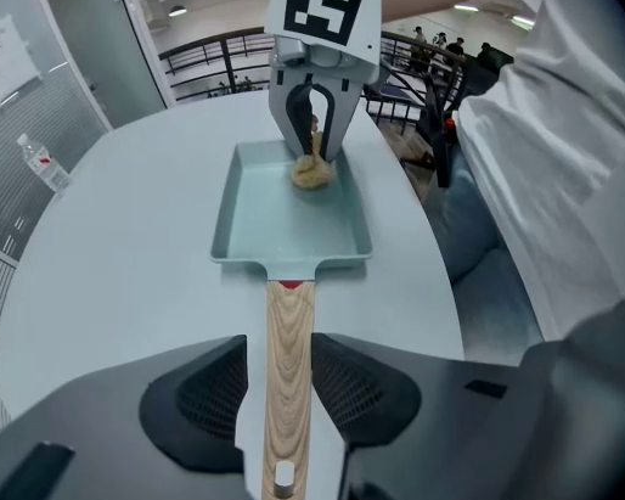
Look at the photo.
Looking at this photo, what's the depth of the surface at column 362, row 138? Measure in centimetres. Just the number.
32.1

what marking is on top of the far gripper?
It has a black and white square fiducial-style tag on it.

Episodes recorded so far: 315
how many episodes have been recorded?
315 episodes

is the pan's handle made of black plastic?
No, it looks like light wood.

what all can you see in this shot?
A square pan, a brush-like tan item held in a second gripper, a plastic bottle, a white table, the near gripper's fingers, someone in a white top, and railings with people behind.

